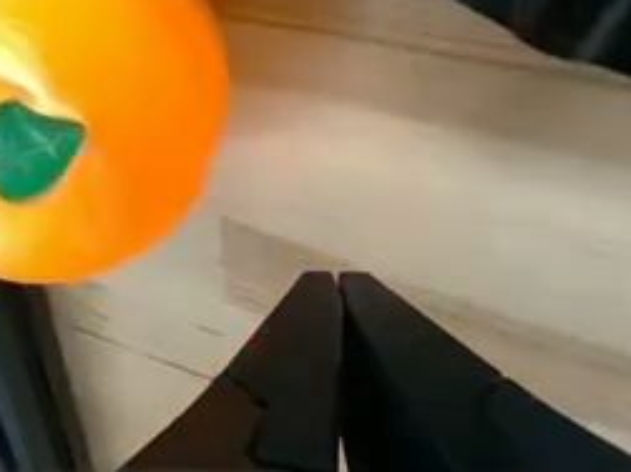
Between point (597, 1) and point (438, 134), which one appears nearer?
point (597, 1)

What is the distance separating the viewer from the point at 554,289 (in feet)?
0.446

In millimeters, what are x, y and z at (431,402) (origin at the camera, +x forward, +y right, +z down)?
(72, 10, 14)

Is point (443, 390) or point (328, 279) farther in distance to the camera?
point (328, 279)

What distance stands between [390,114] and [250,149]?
0.029 m

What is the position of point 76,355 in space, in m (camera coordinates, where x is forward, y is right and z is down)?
(0.213, -0.063, 0.031)

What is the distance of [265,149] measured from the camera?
14.1cm

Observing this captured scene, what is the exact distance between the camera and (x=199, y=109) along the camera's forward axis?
104mm

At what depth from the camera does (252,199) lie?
0.150 m

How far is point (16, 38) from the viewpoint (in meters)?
0.089

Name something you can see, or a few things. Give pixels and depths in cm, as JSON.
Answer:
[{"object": "orange fruit", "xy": [43, 99], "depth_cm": 9.0}]

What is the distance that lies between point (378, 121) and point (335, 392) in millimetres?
63

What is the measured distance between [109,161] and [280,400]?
3.9 cm

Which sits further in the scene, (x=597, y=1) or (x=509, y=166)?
(x=509, y=166)

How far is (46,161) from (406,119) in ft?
0.183

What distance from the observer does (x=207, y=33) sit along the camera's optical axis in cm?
10.6

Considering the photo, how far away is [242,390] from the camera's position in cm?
7.2

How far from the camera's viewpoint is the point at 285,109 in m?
0.133
